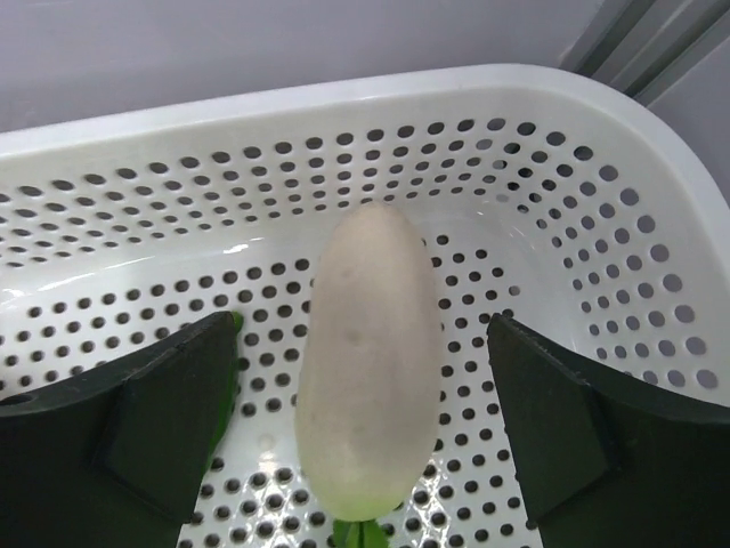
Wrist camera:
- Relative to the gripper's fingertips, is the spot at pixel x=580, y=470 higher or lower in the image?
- Lower
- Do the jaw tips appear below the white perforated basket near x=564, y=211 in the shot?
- Yep
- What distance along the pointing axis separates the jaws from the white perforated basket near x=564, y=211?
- 63 millimeters
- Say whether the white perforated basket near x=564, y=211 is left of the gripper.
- Nope
